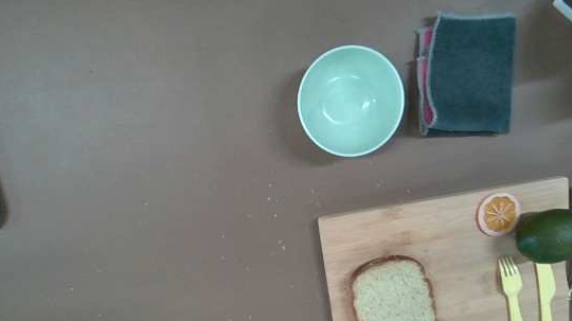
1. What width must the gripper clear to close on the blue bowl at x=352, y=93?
11.8 centimeters
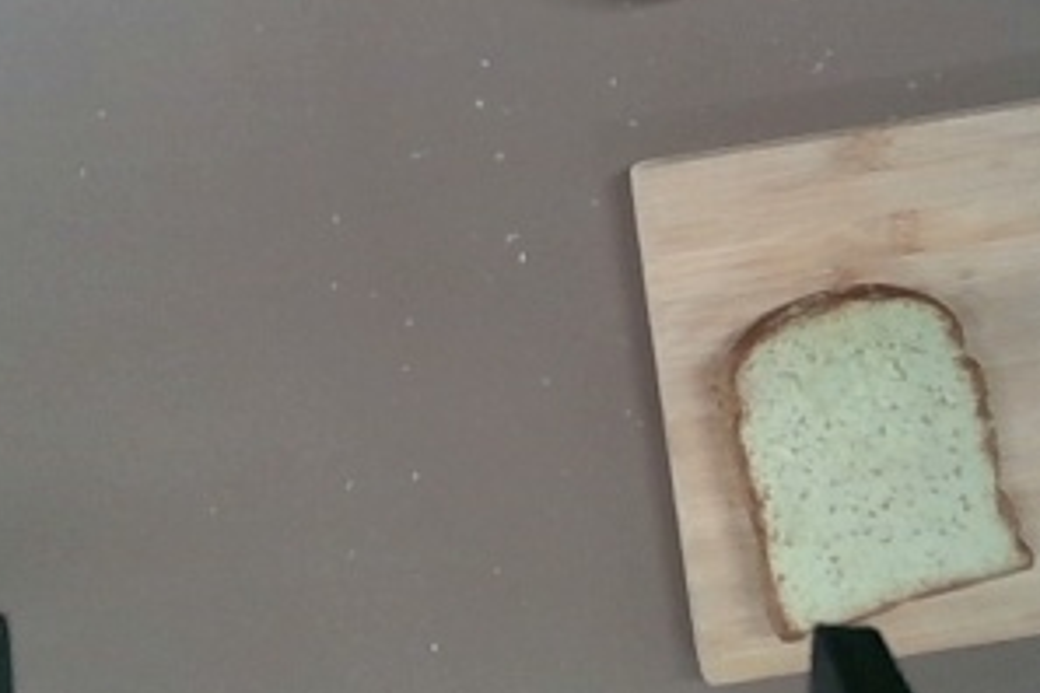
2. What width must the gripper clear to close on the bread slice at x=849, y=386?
10.4 centimeters
